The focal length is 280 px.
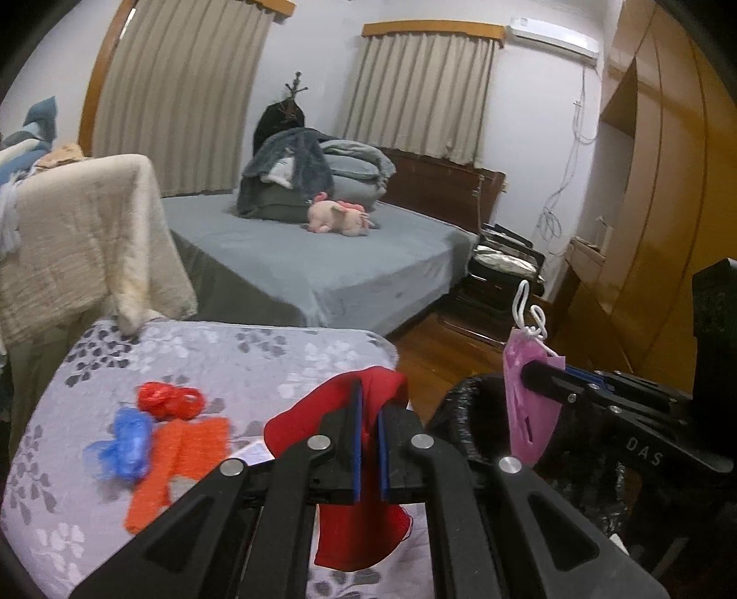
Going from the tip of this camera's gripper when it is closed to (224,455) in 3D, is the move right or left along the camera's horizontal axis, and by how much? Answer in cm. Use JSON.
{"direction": "left", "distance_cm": 13.2}

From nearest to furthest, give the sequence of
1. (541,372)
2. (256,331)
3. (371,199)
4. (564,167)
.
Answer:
1. (541,372)
2. (256,331)
3. (371,199)
4. (564,167)

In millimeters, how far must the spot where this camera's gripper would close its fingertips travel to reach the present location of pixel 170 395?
272

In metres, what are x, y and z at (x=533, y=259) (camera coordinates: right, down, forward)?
(0.920, -0.306, 1.366)

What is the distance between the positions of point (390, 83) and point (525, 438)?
10.037 ft

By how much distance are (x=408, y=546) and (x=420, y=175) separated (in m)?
2.62

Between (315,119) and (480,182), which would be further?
(315,119)

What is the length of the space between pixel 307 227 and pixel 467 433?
1.25 m

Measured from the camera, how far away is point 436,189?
228.0cm

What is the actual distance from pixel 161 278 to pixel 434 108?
2.55m

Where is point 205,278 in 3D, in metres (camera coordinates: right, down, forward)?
(-0.611, -0.133, 0.927)

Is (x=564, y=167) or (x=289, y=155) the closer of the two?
(x=289, y=155)

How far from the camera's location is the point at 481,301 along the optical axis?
6.802 feet

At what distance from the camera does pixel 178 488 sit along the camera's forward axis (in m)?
0.17

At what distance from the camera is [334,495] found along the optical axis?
0.205 ft

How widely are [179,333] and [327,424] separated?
17.05 inches

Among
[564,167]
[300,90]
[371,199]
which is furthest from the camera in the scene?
[300,90]

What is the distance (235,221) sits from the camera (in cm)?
120.6

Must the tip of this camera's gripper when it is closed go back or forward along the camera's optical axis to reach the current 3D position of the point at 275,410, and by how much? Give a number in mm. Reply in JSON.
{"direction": "forward", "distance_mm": 199}

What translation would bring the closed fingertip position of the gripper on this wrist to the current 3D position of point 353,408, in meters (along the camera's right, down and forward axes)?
(-0.005, -0.002, -0.034)

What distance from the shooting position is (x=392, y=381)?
0.12m

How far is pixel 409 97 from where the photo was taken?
2.07 m

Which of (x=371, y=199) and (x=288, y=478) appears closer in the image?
(x=288, y=478)

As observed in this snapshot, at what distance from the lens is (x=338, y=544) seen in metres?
0.09

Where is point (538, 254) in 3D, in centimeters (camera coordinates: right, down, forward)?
(89.8, -31.7, 127.8)

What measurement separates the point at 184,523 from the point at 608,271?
1348 millimetres

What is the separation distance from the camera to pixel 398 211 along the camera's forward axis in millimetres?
2179
